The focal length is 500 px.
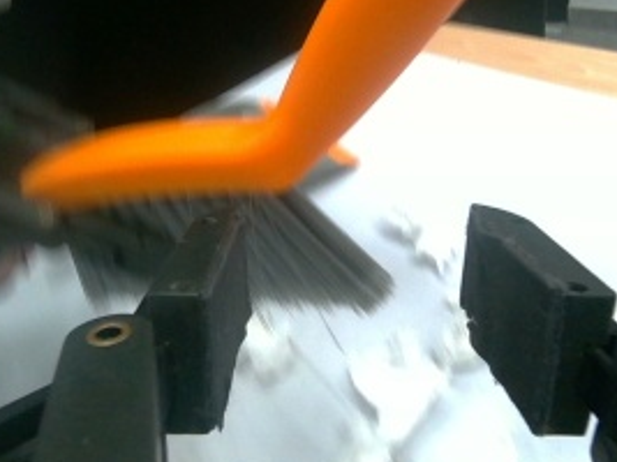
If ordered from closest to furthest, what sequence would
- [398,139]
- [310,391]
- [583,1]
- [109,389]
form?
[109,389], [310,391], [398,139], [583,1]

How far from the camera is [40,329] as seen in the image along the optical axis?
14.08 inches

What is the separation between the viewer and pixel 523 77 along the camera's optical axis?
420mm

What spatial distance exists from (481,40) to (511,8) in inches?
43.09

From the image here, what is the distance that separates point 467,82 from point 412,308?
0.247 m

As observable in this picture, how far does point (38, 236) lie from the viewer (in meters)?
0.180

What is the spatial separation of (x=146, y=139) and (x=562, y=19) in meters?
2.002

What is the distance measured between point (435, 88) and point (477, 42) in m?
0.119

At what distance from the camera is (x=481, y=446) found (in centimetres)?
21.7

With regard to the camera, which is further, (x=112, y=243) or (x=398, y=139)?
(x=398, y=139)

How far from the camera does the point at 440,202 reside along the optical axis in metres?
0.340

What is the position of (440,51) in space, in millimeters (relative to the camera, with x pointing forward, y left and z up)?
(522, -139, 189)

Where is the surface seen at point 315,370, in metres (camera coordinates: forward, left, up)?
(0.272, -0.004, -0.075)

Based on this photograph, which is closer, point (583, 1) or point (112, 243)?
point (112, 243)

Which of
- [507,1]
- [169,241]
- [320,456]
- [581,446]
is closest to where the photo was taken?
[169,241]

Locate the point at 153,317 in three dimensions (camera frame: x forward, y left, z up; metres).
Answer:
(0.071, 0.022, -0.012)

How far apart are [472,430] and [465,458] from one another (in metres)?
0.014

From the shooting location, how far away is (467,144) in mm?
376

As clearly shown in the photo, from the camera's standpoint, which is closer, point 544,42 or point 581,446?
point 581,446

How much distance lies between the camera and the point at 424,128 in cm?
40.7

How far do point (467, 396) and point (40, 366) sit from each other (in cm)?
26.8

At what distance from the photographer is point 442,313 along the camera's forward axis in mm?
276

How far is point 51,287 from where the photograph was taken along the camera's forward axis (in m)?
0.388
